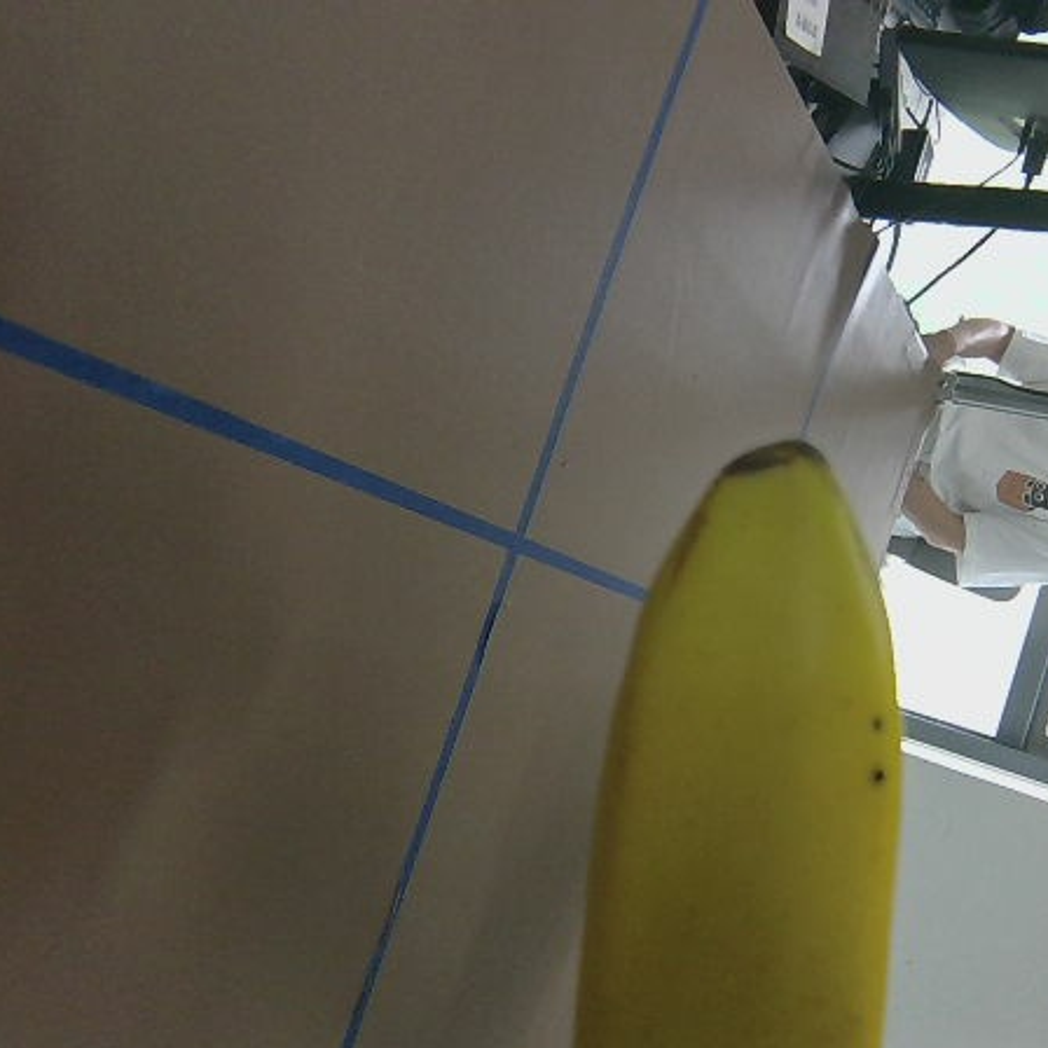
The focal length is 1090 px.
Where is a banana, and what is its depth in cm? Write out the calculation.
Location: (747, 829)
Opposite edges: (605, 776), (899, 798)
Size in the image = √((899 − 605)² + (798 − 776)²) = 295 px
Actual size ≈ 3.7 cm
Depth = focal length × actual size / size in the image = 1090 × 3.7 / 295 = 13.7 cm
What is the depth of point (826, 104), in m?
1.036
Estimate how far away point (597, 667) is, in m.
0.788
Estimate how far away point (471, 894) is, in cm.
71.8
